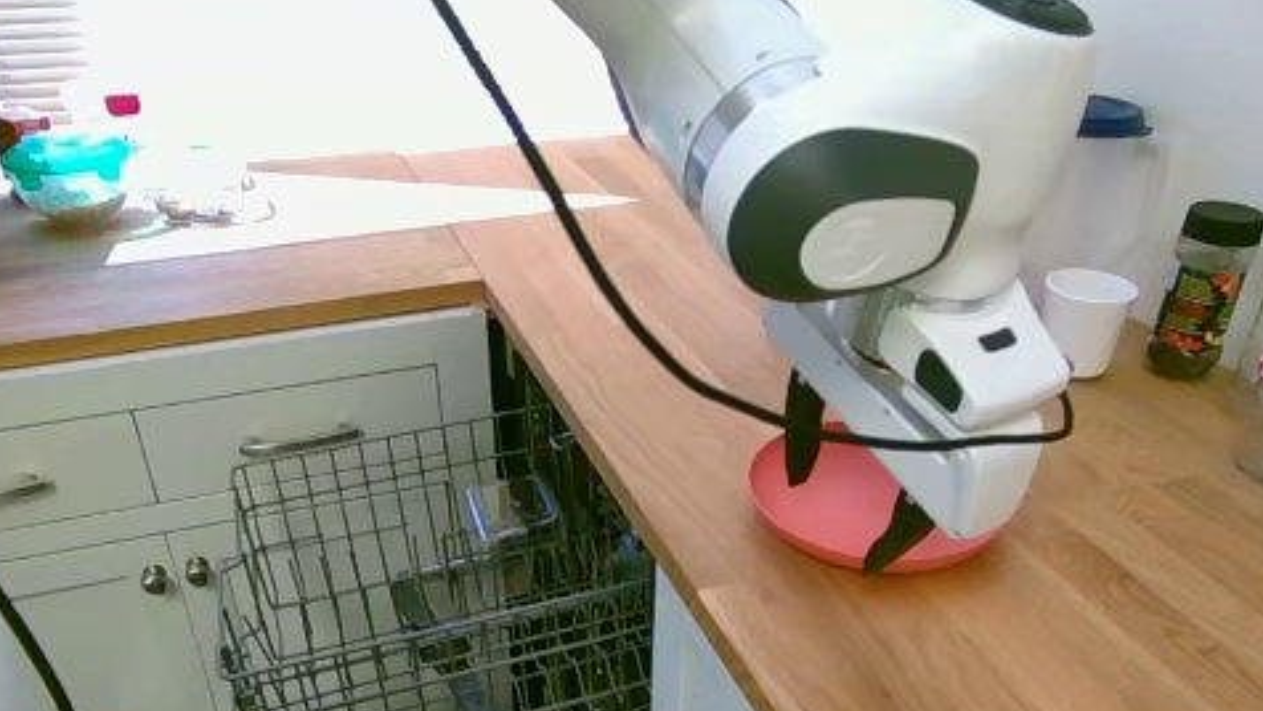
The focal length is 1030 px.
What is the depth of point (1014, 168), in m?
0.45
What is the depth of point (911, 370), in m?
0.52
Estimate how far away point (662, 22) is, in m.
0.47
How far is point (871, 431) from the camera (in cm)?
59.2
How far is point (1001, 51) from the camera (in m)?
0.41
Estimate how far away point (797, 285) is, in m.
0.44
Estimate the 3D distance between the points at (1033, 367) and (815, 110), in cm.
17.9
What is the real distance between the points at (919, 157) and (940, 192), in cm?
1.7
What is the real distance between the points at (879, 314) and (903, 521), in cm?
14.2
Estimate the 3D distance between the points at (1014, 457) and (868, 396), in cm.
9.4
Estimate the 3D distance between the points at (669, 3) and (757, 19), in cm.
4.1
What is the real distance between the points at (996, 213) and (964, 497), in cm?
14.6
